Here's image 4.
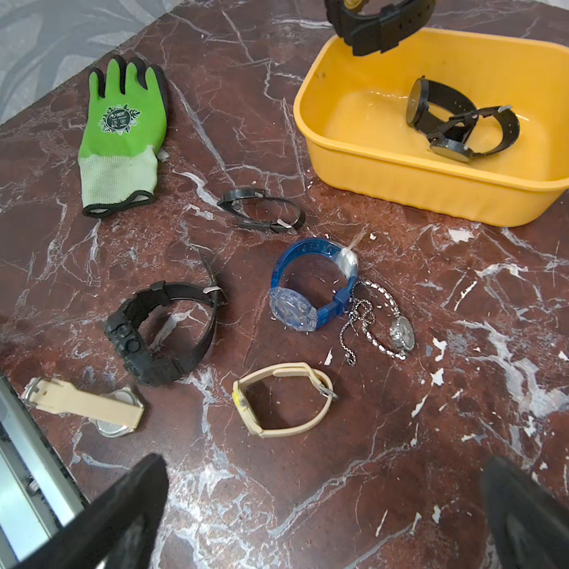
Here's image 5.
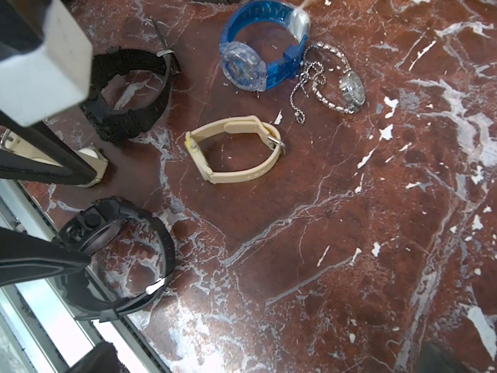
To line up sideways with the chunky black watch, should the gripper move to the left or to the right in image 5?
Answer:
Left
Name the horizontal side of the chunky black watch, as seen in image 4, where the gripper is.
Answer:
Left
